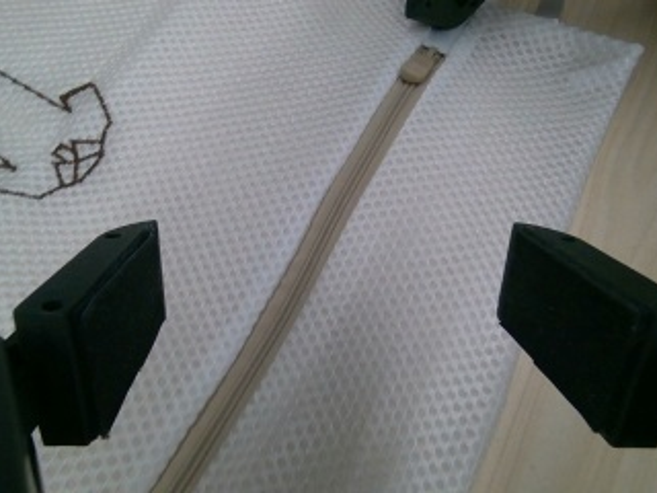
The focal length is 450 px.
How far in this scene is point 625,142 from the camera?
194mm

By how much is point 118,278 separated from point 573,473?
0.510 ft

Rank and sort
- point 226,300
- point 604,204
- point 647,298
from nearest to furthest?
point 647,298 → point 226,300 → point 604,204

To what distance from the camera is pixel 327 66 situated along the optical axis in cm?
19.2

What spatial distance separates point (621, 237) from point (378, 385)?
0.11 m

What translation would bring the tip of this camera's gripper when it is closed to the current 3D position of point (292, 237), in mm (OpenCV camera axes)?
(-17, -5, 53)

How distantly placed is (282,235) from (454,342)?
72 millimetres

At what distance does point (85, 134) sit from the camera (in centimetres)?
17.0

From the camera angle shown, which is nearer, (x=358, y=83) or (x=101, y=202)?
(x=101, y=202)

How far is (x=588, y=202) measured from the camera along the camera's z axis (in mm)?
184

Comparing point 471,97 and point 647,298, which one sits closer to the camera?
point 647,298

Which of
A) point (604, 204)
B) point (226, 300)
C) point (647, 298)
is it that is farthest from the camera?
point (604, 204)

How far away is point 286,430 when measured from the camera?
5.77 inches

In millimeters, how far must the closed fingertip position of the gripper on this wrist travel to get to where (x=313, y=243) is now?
54

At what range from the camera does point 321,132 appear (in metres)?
0.18

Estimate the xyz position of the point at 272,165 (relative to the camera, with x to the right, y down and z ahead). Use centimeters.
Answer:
(-2.2, -3.2, 17.4)

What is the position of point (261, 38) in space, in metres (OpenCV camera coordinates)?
(-0.030, -0.092, 0.194)

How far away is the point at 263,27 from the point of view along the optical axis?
195 millimetres

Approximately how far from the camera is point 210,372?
14.9cm

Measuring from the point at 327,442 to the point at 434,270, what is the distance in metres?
0.07

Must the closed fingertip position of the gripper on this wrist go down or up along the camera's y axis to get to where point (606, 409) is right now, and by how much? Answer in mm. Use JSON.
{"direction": "down", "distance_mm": 25}

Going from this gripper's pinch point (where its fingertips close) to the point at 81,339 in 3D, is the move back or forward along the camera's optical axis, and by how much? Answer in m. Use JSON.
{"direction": "back", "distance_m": 0.046}

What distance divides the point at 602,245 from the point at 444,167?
0.07 metres

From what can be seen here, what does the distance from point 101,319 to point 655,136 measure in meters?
0.22

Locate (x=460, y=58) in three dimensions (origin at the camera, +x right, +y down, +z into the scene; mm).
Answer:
(58, -83, 201)

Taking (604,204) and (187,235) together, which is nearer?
(187,235)

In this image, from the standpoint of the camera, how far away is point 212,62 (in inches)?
7.31
